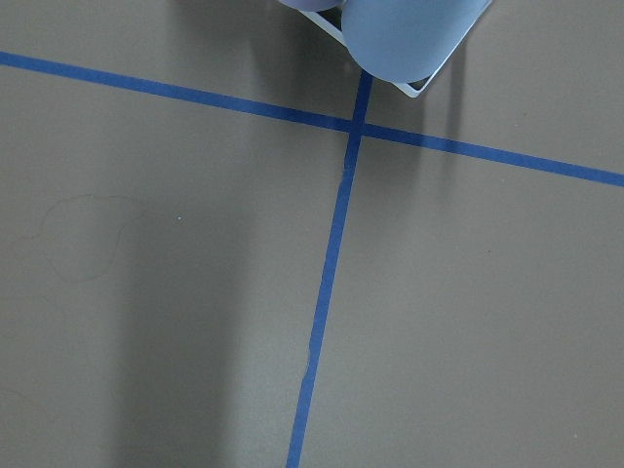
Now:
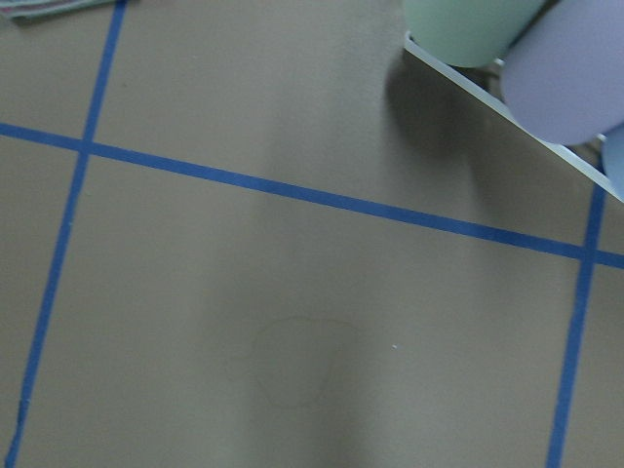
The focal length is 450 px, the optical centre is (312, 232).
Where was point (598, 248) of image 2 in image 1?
[365, 121]
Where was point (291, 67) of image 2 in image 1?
out of view
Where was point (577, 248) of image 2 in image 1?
[347, 122]
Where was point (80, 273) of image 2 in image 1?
out of view
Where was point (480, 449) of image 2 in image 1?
[261, 306]
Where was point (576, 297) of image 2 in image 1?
[345, 167]
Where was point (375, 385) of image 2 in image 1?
[165, 255]
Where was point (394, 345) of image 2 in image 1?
[182, 217]
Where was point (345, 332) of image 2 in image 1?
[135, 207]
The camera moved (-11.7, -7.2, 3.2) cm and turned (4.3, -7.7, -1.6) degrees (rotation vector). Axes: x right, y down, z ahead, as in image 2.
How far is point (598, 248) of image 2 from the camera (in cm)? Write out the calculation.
In image 1: (365, 121)
Lens distortion: small
Corrected for the turn = (365, 121) rotated by (-4.3, 7.7, 1.6) degrees = (429, 156)
Parallax in x = 429 − 598 = -169 px
Pixels from centre = 429 − 312 = 117 px
Depth = (focal length × move right − pixels from centre × move ahead) ÷ parallax = (450 × (-11.7) − 117 × 3.2) ÷ (-169) = (-5265 − 374.4) ÷ (-169) = -5639.4 ÷ (-169) = 33.4 cm
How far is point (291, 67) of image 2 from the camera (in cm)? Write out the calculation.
In image 1: out of view, so can't triangulate
Depth ≈ 36.0 cm
